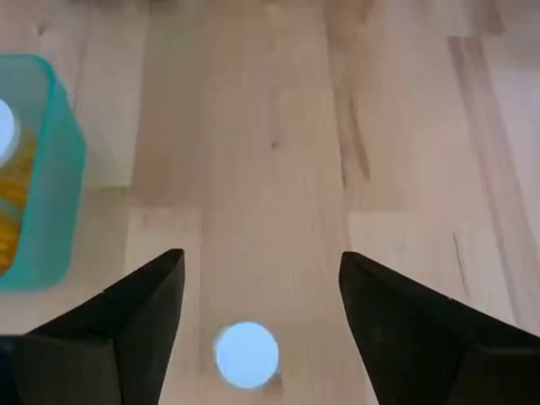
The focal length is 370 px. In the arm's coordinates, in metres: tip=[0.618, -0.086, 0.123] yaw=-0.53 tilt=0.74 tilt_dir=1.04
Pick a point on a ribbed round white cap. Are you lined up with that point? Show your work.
Ribbed round white cap: pixel (245, 343)
Spot straight below the gripper: (247, 312)
Error right in the image ≈ -0.004 m
Error up in the image ≈ -0.019 m
Image right, in the arm's axes = (cos(yaw), sin(yaw)) = (cos(-0.53), sin(-0.53)) = (0.863, -0.506)
Image up, in the arm's axes = (-sin(yaw), cos(yaw)) = (0.506, 0.863)
Move = error right × image right + error up × image up = -0.004 × (0.863, -0.506) + (-0.019) × (0.506, 0.863) = (-0.013, -0.014) m
New position = tip + move = (0.618, -0.086) + (-0.013, -0.014) = (0.605, -0.100) m
Distance to move = √((-0.013)² + (-0.014)²) = 0.019 m
Lined up (within 0.02 m)? 0.019 < 0.02, so yes
